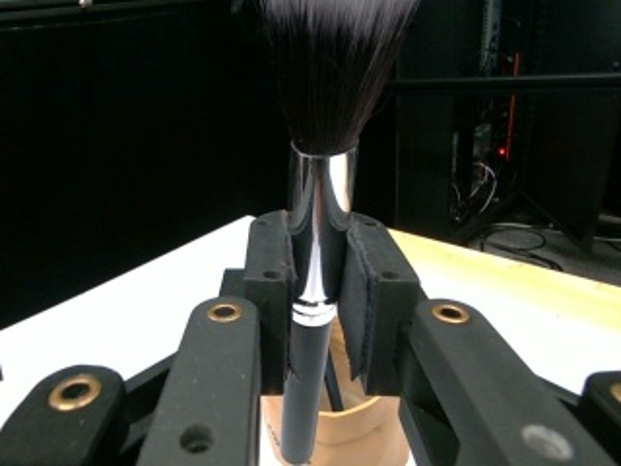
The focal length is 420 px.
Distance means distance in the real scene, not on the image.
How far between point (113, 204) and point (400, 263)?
1.29 meters

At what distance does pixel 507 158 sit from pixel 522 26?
509 millimetres

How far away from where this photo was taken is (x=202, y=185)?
139.7 cm

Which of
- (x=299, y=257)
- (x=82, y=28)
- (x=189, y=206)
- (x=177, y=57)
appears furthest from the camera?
(x=189, y=206)

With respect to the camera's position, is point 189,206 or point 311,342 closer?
point 311,342

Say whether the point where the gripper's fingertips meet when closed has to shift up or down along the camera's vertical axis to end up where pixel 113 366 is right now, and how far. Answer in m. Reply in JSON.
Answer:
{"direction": "down", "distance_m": 0.107}

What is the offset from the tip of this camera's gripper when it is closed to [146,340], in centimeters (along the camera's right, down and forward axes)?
(-14.9, 9.2, 26.1)

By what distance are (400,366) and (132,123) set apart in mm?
1291

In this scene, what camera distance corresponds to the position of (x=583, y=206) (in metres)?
1.49

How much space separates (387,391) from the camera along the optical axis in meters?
0.08

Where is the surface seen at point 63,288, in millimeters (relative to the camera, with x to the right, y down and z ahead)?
(-725, 162, 1177)

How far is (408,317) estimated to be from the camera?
0.08 metres

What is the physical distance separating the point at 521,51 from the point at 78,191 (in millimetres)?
1697

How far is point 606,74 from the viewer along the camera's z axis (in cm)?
87.5

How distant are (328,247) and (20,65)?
1228 millimetres

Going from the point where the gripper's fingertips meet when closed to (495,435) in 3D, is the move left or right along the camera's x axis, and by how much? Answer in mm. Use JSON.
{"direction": "right", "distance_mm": 21}

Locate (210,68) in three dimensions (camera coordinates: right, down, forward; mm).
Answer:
(-318, -520, 1314)

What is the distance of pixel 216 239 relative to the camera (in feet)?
1.81

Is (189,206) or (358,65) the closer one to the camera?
(358,65)

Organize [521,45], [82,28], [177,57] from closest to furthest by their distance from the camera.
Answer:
[82,28], [177,57], [521,45]

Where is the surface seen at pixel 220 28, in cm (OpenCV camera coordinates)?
(-28.4, -64.2, 129.8)

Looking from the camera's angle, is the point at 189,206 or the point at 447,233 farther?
the point at 447,233

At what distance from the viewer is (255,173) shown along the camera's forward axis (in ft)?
5.00

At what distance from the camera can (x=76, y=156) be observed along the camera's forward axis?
1123 mm

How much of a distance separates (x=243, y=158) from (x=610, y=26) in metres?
1.16

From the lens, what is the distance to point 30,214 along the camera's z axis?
1.08 meters

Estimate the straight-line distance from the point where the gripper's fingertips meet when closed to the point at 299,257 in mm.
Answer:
18
